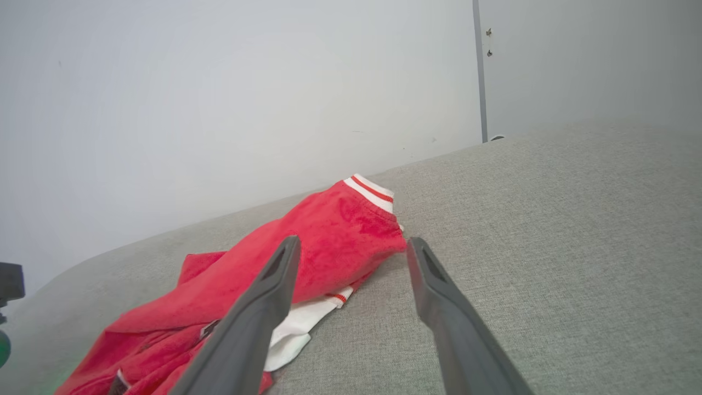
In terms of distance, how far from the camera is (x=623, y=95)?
1.886 feet

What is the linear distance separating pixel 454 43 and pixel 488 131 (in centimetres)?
22.8

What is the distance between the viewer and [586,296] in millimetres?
164

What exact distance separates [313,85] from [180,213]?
471mm

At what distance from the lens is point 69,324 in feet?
1.076

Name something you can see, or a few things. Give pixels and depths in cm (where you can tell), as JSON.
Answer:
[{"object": "pale wall", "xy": [220, 82], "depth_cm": 53.4}, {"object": "garment", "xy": [329, 241]}]

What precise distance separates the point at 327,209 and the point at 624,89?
73.9cm

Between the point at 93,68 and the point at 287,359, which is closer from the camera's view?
the point at 287,359

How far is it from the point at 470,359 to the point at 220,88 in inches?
24.16

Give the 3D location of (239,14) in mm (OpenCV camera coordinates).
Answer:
(-197, -327, 478)

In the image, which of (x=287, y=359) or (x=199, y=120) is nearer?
(x=287, y=359)

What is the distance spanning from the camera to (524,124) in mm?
614

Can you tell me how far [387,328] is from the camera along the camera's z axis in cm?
18.5

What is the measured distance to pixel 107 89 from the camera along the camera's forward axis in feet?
1.767

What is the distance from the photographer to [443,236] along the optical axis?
0.240 metres

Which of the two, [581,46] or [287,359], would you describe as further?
[581,46]

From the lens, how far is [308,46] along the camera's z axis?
502 millimetres

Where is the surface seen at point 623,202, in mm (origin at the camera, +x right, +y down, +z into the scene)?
(225, 5, 216)
